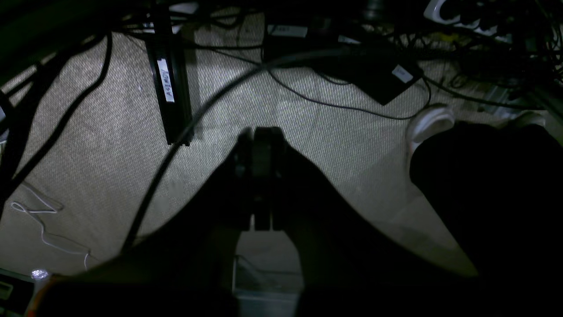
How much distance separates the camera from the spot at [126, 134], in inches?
It's 20.0 inches away.
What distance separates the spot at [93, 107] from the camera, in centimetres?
It's about 46.4 centimetres away.
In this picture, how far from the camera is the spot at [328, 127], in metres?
Its depth is about 0.524 metres.
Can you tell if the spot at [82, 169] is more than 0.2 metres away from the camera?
yes
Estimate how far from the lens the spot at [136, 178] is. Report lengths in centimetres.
Around 59.0 centimetres.
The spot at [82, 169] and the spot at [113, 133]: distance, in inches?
It comes to 6.1 inches.
